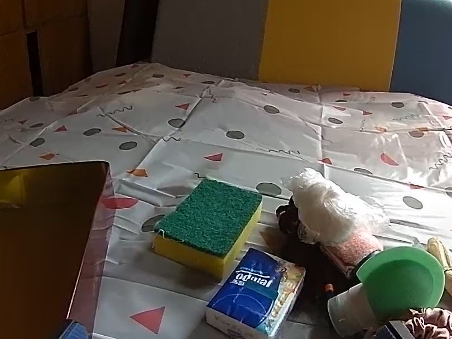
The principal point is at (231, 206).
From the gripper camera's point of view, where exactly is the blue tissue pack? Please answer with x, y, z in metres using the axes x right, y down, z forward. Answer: 0.021, 0.054, 0.251
